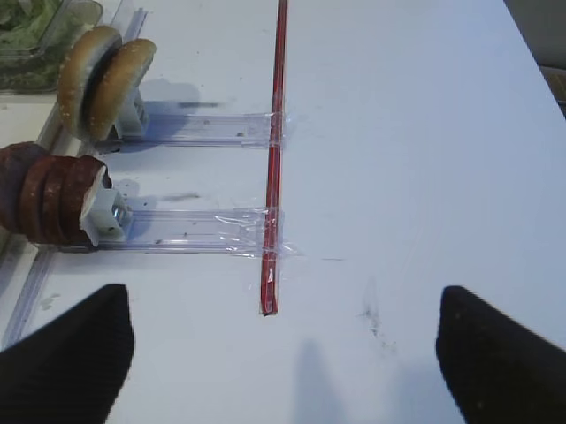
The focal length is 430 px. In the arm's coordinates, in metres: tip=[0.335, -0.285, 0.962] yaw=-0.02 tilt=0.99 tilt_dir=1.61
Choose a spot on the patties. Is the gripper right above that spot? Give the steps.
Patties: at (48, 206)
Where the gripper would land: (307, 416)
Gap right in the picture ≈ -0.163 m
Gap up in the picture ≈ 0.116 m
Picture right, in the arm's axes = (cos(yaw), sin(yaw)) = (cos(-0.02), sin(-0.02)) = (1.000, -0.020)
Picture up, in the arm's axes = (-sin(yaw), cos(yaw)) = (0.020, 1.000)
Move = gap right · picture right + gap up · picture up = -0.163 · (1.000, -0.020) + 0.116 · (0.020, 1.000) = (-0.161, 0.119) m
Target = tip + move = (0.335, -0.285) + (-0.161, 0.119) = (0.174, -0.166) m
Length of the move = √((-0.161)² + 0.119²) = 0.200 m
Lined up (within 0.02 m)? 0.200 ≥ 0.02, so no
